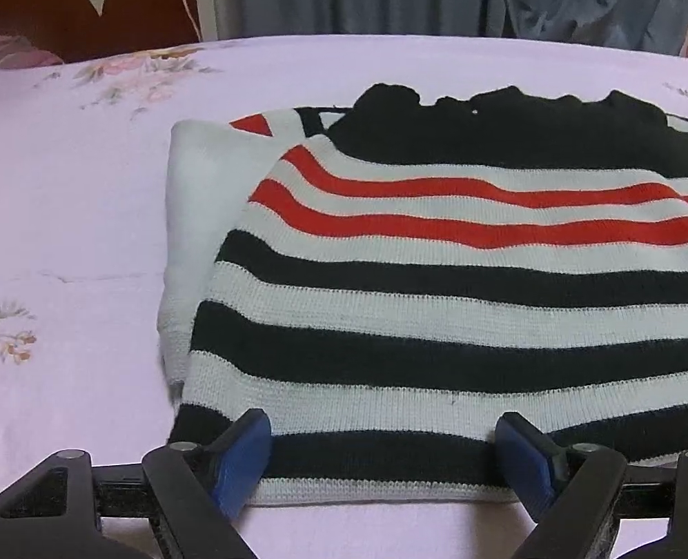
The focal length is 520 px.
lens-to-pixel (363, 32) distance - 55 in
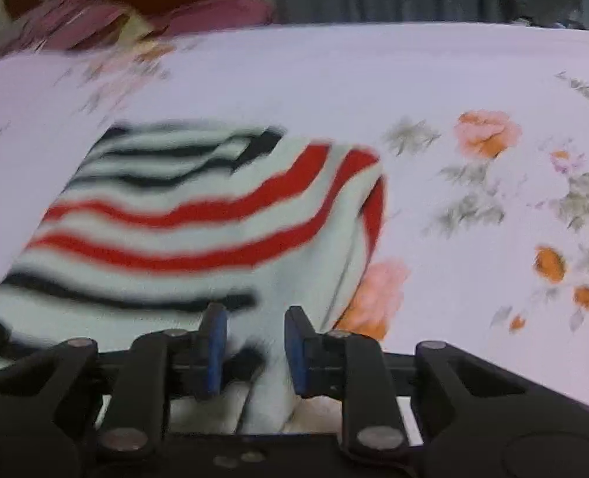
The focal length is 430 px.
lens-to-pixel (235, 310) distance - 8 in
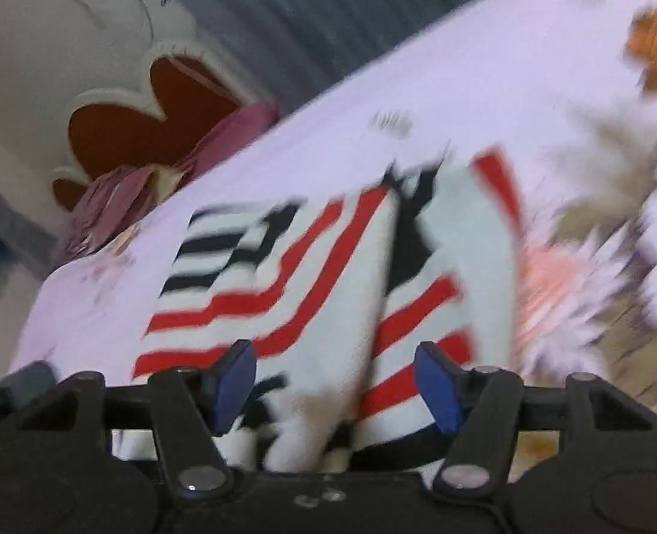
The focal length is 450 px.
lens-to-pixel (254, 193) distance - 19 in
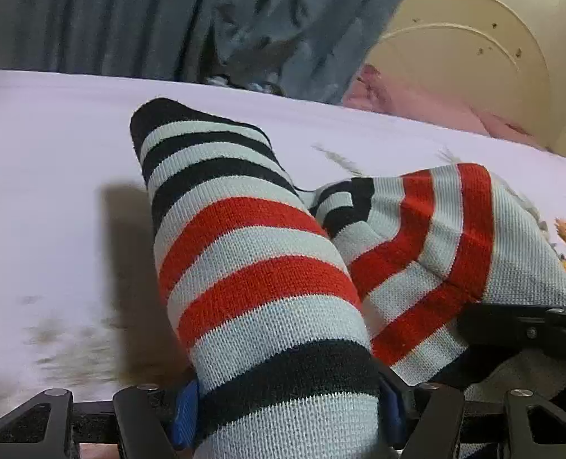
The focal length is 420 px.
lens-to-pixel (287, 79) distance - 58 in
